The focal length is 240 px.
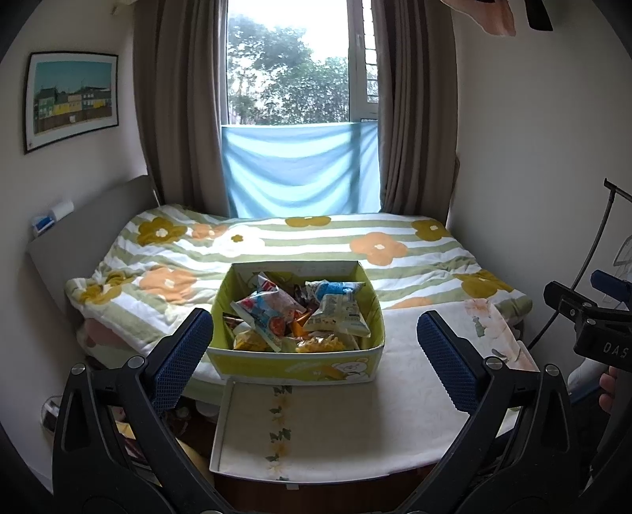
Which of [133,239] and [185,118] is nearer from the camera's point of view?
[133,239]

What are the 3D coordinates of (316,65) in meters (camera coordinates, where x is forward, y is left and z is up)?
(1.340, -0.003, 1.199)

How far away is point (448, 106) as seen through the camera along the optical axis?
121.8cm

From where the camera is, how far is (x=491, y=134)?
961 mm

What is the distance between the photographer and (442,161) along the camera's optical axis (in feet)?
4.61

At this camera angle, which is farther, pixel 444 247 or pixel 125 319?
pixel 444 247

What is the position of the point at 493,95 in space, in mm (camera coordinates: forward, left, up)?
(846, -939, 778)

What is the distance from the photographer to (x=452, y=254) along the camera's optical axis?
1.09 m

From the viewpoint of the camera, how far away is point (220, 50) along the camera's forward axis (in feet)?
3.77

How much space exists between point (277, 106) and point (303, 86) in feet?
0.76

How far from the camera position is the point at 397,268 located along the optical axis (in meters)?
1.06

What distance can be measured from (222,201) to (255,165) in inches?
13.92

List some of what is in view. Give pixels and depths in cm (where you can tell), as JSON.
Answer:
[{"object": "snack box", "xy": [296, 358], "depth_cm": 34.4}, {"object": "bed", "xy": [421, 273], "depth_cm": 101.6}, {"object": "snack packets", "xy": [300, 316]}]

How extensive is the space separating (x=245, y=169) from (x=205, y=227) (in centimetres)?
51.1

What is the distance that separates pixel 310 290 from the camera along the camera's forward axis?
49.4 cm

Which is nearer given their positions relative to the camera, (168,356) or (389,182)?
(168,356)

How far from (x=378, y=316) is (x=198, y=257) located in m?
1.00

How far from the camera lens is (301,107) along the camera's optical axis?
4.851 feet
